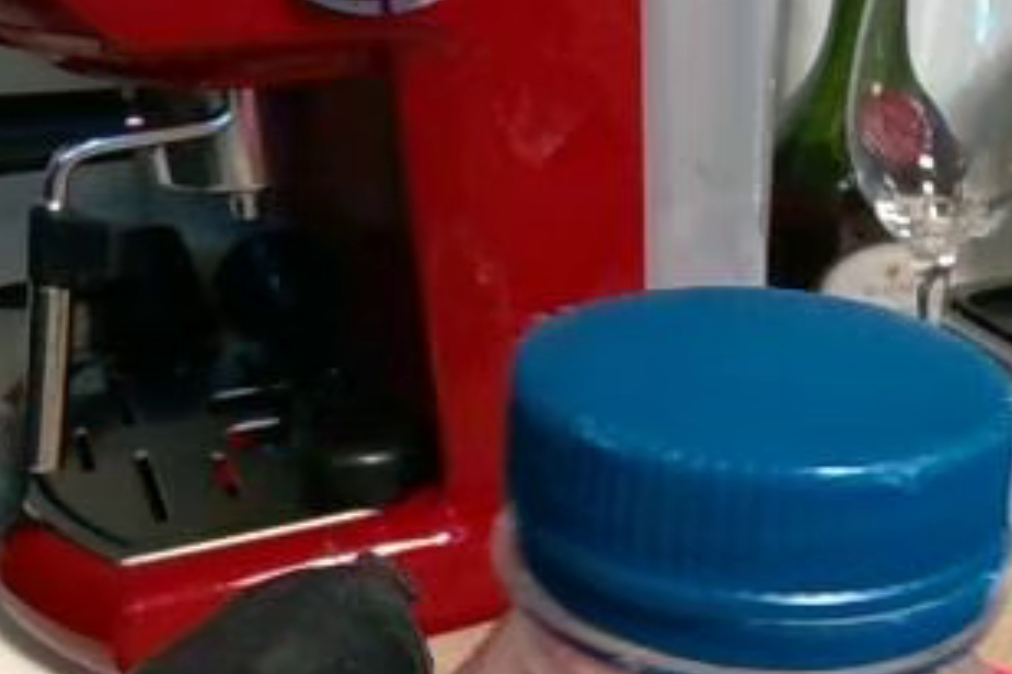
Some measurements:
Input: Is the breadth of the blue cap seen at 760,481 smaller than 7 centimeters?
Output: Yes.
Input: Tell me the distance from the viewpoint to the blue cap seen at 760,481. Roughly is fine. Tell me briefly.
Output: 7 centimeters, roughly.
